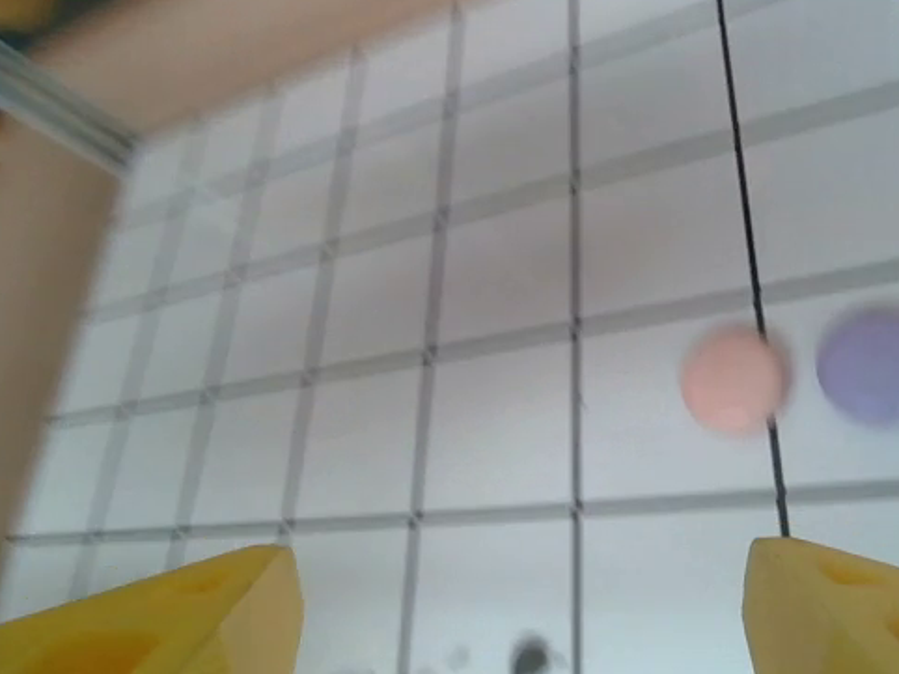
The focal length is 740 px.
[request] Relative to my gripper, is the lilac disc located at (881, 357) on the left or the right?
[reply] Right
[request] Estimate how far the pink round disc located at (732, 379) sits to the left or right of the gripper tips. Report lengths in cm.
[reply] Right by 10.2 cm
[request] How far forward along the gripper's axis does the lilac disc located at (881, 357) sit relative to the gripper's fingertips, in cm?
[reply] About 20.3 cm
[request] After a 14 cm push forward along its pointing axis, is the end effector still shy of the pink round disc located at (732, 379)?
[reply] Yes
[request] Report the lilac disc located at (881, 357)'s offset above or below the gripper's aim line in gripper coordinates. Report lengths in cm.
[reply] Down by 8.6 cm
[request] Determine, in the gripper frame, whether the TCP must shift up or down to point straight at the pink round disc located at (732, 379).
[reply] Down
